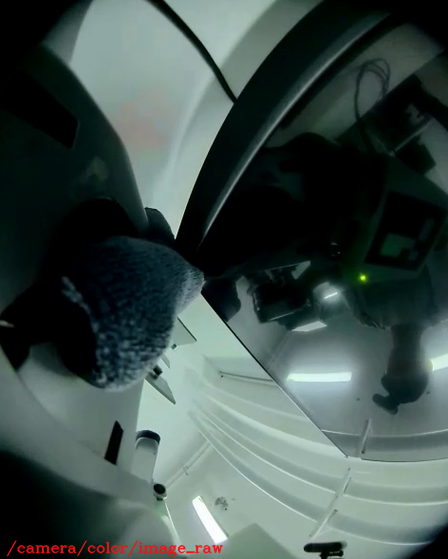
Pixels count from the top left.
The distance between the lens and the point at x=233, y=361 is 1.24 m.
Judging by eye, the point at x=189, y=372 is 2.33 m from the camera.
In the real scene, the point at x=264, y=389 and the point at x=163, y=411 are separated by 2.07 m, point to point.
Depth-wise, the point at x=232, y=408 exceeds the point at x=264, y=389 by 0.27 m.
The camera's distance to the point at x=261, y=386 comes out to 1.06 m.
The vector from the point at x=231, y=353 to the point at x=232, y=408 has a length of 0.80 m.
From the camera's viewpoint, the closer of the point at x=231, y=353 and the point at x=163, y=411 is the point at x=231, y=353.
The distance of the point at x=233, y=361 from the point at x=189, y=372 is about 1.62 m.
